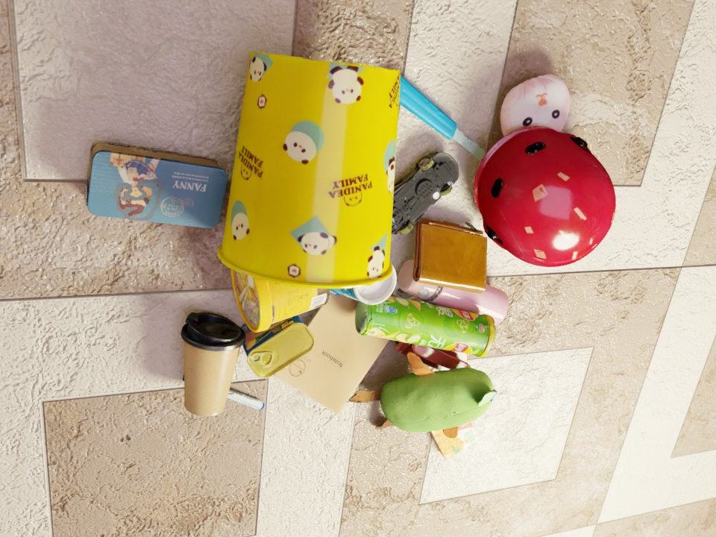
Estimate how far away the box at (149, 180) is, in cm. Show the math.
Opposite edges: (87, 179), (225, 194)
Physical span parallel to the image plane ≈ 18.1 cm
Span in the image = √((225 - 87)² + (194 - 179)²) = 139 px
Focal length ≈ 680 px
Distance = focal length × physical span / span in the image = 680 × 18.1 / 139 = 88.5 cm
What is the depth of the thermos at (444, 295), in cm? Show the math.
Opposite edges: (397, 273), (507, 310)
Physical span parallel to the image plane ≈ 19.3 cm
Span in the image = √((507 - 397)² + (310 - 273)²) = 116 px
Distance = focal length × physical span / span in the image = 680 × 19.3 / 116 = 113.1 cm
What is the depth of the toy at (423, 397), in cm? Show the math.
Opposite edges: (350, 399), (496, 391)
Physical span parallel to the image plane ≈ 24.7 cm
Span in the image = √((496 - 350)² + (399 - 391)²) = 146 px
Distance = focal length × physical span / span in the image = 680 × 24.7 / 146 = 115.0 cm
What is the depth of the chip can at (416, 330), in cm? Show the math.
Opposite edges: (355, 311), (494, 337)
Physical span parallel to the image plane ≈ 22.7 cm
Span in the image = √((494 - 355)² + (337 - 311)²) = 141 px
Distance = focal length × physical span / span in the image = 680 × 22.7 / 141 = 109.5 cm
